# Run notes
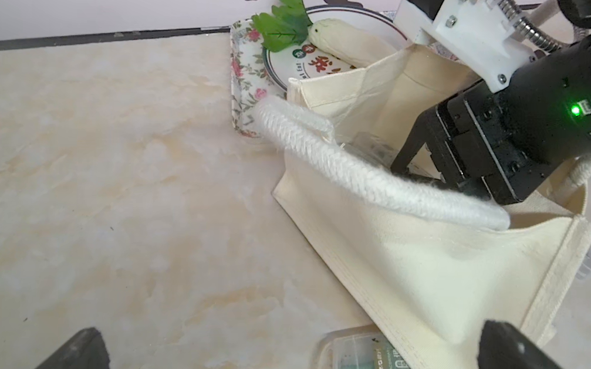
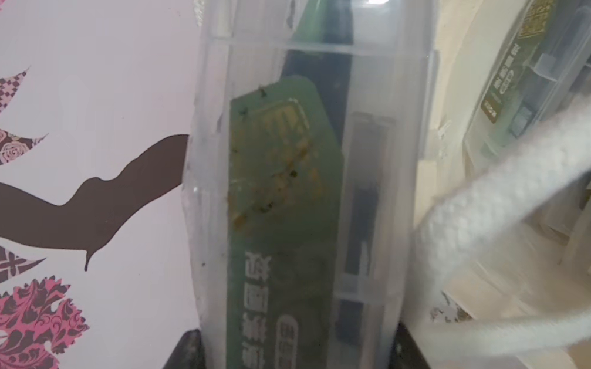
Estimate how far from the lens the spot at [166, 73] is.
roughly 435mm

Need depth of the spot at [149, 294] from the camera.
roughly 429mm

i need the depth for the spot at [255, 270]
roughly 80mm

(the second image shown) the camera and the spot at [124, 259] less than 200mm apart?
no

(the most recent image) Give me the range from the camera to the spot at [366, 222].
roughly 75mm

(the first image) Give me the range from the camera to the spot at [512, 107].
roughly 224mm

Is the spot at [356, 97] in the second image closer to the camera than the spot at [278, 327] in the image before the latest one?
yes

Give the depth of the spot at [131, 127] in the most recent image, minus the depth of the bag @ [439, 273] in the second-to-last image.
169mm

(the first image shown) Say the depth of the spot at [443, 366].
roughly 285mm

